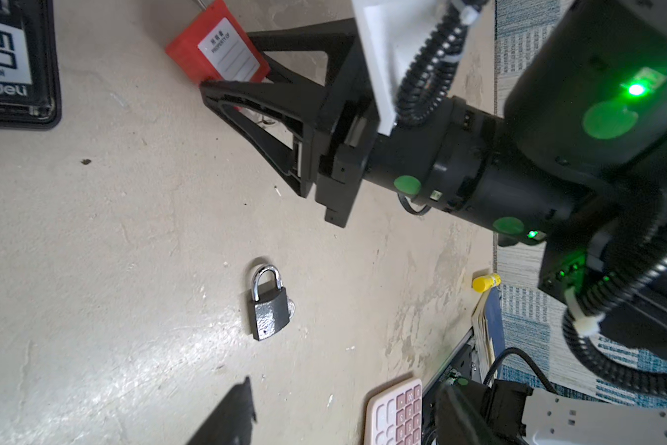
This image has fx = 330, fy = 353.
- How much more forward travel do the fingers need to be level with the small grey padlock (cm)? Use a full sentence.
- In the pointing direction, the distance still to close between the jaws and the small grey padlock is 13.7 cm.
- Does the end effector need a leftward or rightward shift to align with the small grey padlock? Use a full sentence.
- Compared with the jaws, the small grey padlock is off to the left.
